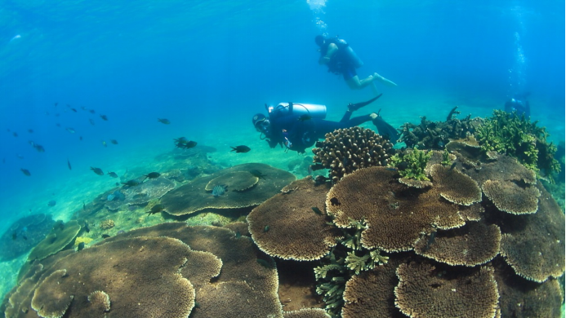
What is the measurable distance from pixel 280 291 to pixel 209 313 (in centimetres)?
128

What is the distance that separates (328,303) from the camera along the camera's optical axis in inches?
161

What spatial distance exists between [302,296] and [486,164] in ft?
16.3

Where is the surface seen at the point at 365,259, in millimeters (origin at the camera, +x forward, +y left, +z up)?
(3906, -1222, -1494)

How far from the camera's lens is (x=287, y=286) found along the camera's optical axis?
481cm

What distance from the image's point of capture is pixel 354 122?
10125mm

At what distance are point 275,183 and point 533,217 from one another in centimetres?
618

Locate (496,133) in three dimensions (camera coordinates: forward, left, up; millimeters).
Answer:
(7172, -5796, 699)

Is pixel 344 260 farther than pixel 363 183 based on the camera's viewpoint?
No

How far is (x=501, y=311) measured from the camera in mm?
3643

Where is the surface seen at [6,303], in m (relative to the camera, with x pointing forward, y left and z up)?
(8.63, 9.06, -4.74)

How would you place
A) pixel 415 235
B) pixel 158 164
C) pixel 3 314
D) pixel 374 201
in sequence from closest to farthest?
pixel 415 235 → pixel 374 201 → pixel 3 314 → pixel 158 164

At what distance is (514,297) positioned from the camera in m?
3.80

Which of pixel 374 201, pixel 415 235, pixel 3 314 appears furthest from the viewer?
pixel 3 314

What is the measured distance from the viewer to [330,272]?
4375mm

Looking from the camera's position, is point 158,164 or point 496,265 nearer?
point 496,265

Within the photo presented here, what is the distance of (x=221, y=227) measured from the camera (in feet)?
19.7

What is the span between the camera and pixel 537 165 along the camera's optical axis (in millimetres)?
7586

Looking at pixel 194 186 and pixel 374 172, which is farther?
pixel 194 186

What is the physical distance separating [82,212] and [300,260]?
13.5m

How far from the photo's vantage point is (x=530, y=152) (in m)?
6.51

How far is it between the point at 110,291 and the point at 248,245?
240cm

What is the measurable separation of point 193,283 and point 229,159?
16.9 metres
